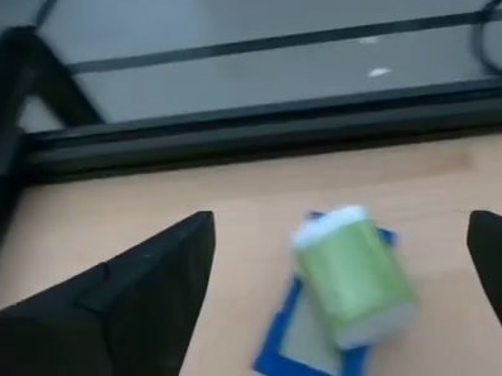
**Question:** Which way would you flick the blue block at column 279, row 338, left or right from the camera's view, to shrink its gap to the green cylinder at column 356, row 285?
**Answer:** Right.

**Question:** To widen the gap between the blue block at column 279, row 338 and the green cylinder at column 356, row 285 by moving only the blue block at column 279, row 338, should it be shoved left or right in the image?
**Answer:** Left.

